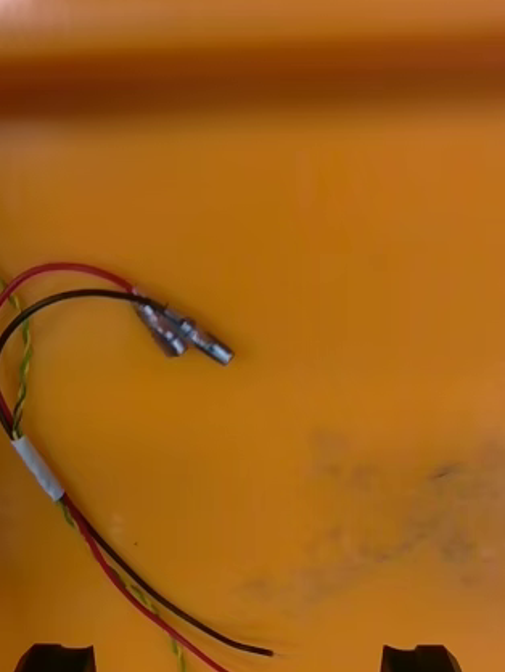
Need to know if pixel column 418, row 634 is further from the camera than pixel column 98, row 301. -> Yes
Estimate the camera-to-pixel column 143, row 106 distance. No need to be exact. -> Approximately 154 millimetres
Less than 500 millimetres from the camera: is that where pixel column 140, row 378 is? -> Yes
